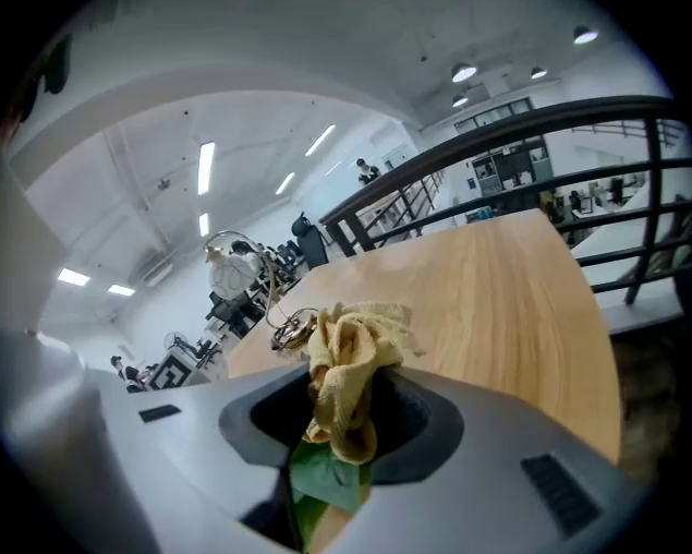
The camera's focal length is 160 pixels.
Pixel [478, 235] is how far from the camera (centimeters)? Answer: 38.1 cm
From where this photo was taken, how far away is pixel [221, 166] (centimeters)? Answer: 280.6 cm
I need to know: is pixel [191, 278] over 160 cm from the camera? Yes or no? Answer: yes
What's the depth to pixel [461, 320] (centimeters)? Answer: 23.7 cm
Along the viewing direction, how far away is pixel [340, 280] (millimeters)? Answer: 693 mm
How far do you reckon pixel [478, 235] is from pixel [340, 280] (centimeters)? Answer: 52.0 cm
